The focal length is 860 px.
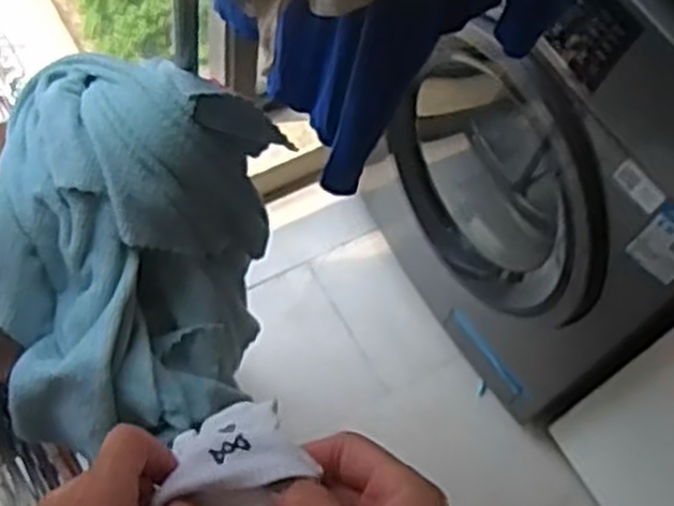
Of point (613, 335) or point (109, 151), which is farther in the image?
point (613, 335)

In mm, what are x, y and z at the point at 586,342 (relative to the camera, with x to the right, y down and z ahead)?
(350, 128, 1263)

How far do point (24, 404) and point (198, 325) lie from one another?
0.19 m

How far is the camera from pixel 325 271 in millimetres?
1667

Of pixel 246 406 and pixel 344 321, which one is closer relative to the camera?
pixel 246 406

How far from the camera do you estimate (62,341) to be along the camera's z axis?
2.657ft

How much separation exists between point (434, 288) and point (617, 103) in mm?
455

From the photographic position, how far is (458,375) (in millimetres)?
1606

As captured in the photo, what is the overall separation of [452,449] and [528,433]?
0.13 m

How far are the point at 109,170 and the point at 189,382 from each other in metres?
0.23

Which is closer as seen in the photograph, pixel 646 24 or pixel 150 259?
pixel 150 259

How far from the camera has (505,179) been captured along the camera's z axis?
1.46m

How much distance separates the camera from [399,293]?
165.7 cm

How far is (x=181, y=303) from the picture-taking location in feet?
2.84

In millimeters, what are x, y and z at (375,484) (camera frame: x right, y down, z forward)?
(18, 112, 419)

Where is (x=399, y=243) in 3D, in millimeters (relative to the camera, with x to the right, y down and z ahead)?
(113, -16, 1648)

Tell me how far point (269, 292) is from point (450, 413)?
0.40m

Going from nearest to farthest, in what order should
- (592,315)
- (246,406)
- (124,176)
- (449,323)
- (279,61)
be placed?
(246,406), (124,176), (279,61), (592,315), (449,323)

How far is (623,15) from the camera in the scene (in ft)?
3.05

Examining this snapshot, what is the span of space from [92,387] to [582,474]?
990mm

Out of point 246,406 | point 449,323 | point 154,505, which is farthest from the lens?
point 449,323

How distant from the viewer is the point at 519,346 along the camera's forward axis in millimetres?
1416

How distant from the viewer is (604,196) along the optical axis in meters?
1.07
